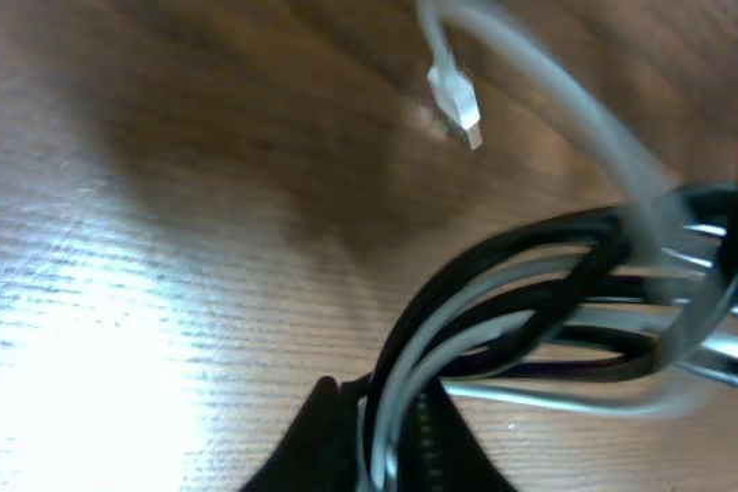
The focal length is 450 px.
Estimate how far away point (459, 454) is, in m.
0.063
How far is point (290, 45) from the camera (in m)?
0.112
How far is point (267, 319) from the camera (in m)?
0.135
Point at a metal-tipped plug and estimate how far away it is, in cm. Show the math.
Position in the image: (451, 84)
Edges: (443, 71), (480, 144)
Size in the image = √((480 - 443)² + (144 - 71)²) = 82 px
True size ≈ 2.6 cm
Depth = focal length · true size / size in the image = 450 · 2.6 / 82 = 14.3 cm
